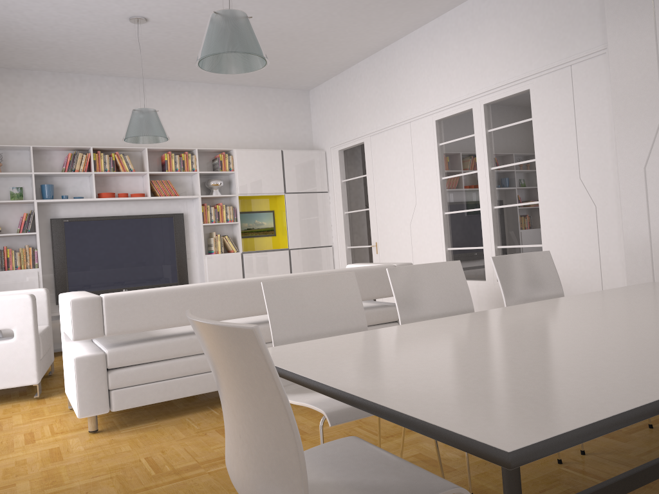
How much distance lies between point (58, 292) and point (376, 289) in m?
4.50

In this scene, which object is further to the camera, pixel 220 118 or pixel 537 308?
pixel 220 118

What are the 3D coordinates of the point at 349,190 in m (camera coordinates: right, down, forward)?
(0.31, -0.69, 8.78)

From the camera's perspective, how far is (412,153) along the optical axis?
697 cm

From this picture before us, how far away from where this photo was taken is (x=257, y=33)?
6487 millimetres

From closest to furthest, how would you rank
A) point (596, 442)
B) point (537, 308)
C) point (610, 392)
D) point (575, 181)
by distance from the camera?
point (610, 392) < point (537, 308) < point (596, 442) < point (575, 181)

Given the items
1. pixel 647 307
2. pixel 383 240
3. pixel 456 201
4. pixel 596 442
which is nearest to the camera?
pixel 647 307

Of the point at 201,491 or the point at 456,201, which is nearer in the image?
the point at 201,491

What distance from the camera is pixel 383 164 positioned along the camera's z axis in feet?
24.6

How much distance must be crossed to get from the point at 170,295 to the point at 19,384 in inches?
68.0

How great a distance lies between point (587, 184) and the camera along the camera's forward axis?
4.92m

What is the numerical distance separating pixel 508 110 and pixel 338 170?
3262 millimetres

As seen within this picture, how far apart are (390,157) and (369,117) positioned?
0.75 m

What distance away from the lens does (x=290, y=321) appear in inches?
97.0

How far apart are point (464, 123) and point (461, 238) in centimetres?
126

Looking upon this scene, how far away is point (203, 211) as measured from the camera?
7.86 meters

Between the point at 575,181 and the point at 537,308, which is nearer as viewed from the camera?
the point at 537,308

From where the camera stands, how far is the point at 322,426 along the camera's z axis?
6.68 ft

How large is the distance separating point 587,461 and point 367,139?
572 centimetres

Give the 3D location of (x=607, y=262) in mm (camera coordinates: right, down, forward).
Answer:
(2336, 228, 4801)

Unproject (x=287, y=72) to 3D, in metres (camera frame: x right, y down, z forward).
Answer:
(-0.59, -2.30, 8.06)

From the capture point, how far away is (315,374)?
1543mm

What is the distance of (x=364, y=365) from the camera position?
5.27 feet
